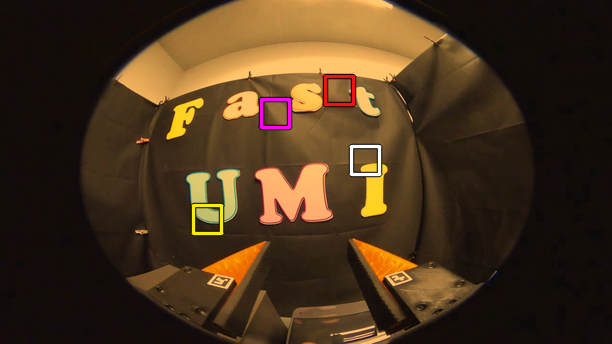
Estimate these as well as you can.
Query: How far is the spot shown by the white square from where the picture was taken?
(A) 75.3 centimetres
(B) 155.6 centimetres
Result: A
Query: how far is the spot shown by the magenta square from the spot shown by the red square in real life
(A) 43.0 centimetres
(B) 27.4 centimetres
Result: A
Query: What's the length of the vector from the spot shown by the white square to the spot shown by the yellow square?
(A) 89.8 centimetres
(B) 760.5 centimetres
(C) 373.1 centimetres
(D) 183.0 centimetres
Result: A
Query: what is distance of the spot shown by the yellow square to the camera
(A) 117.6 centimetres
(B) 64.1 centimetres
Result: B
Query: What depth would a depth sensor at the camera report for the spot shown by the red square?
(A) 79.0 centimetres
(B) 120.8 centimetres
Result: A
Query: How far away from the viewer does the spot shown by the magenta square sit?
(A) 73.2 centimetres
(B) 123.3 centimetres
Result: A
